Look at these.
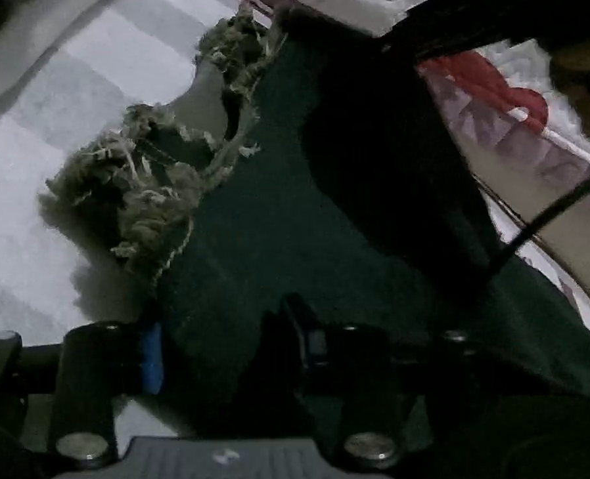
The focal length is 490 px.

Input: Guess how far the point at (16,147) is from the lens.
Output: About 159 mm
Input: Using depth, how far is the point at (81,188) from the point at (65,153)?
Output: About 25 mm
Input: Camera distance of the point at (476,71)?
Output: About 454 mm
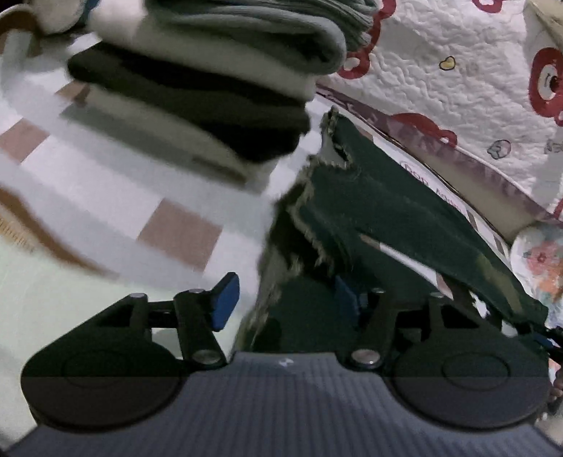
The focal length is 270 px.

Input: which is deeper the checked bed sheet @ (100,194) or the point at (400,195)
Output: The point at (400,195)
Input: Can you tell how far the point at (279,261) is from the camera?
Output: About 263 mm
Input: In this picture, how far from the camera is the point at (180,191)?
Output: About 260 mm
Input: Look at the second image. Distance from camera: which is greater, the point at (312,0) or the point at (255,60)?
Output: The point at (255,60)
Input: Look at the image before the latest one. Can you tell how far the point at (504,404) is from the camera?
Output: About 72 mm
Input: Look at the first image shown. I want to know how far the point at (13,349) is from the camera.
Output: About 84 mm
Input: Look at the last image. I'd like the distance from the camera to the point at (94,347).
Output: About 56 mm
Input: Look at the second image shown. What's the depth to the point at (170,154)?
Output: About 277 mm
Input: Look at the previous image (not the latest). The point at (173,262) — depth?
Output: About 149 mm
